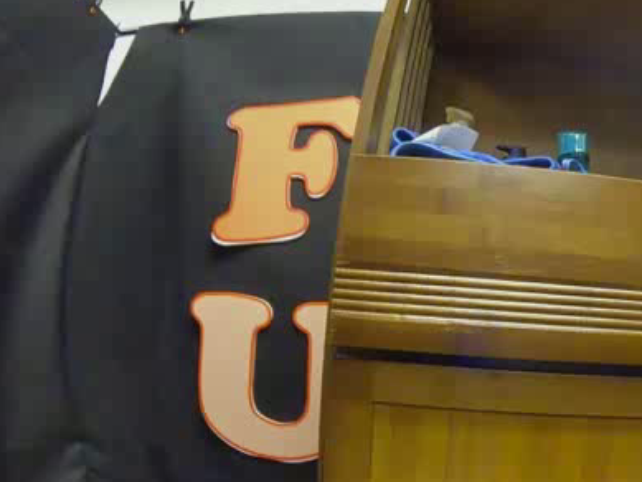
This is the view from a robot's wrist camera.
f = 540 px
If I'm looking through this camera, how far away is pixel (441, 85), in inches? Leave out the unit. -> 32.1
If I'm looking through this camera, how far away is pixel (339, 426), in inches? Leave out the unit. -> 13.4
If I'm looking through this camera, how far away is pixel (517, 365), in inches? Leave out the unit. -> 12.8
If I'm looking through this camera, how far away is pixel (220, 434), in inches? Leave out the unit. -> 31.9
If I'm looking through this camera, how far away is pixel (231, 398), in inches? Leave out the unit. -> 31.9
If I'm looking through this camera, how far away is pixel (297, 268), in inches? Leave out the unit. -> 32.8
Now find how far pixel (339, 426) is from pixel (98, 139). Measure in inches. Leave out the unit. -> 35.9
